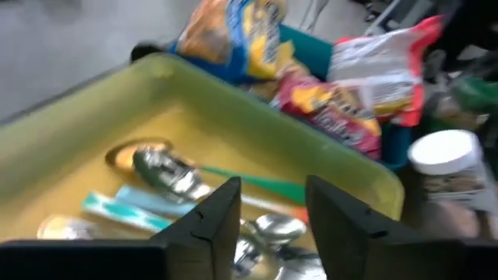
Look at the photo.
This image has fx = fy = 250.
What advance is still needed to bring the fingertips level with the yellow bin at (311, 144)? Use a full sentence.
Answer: Measured along the approach axis, the fingertips are short of the yellow bin at (311, 144) by 4.4in.
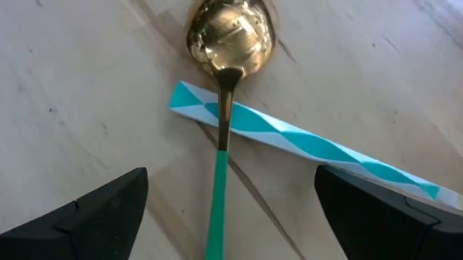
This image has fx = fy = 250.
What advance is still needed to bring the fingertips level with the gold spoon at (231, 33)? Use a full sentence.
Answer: Measured along the approach axis, the fingertips are short of the gold spoon at (231, 33) by 0.8in.
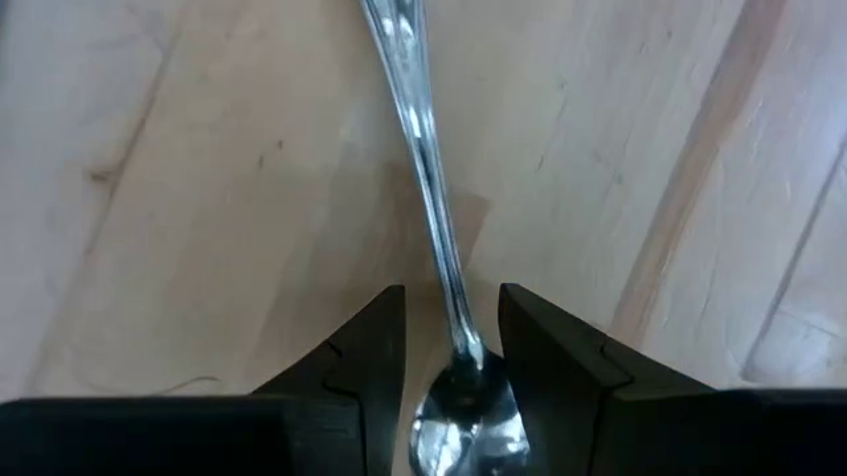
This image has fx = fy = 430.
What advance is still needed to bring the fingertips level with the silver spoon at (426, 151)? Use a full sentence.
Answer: Measured along the approach axis, the fingertips are short of the silver spoon at (426, 151) by 0.6in.
